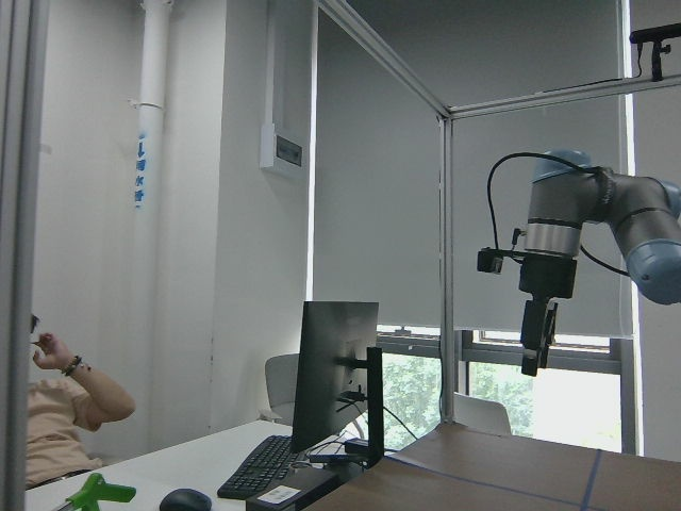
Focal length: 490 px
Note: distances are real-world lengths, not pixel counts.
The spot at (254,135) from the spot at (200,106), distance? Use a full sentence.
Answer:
A straight line from the spot at (254,135) to the spot at (200,106) would be 27 cm long.
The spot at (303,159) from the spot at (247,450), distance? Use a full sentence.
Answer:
A straight line from the spot at (303,159) to the spot at (247,450) would be 171 cm long.
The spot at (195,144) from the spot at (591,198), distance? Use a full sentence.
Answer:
A straight line from the spot at (195,144) to the spot at (591,198) would be 186 cm long.
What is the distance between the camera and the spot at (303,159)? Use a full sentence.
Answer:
Looking through the camera, the spot at (303,159) is about 260 cm away.
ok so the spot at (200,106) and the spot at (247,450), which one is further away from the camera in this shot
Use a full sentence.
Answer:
Comparing how far the spot at (200,106) and the spot at (247,450) are from the camera, the farther is the spot at (200,106).
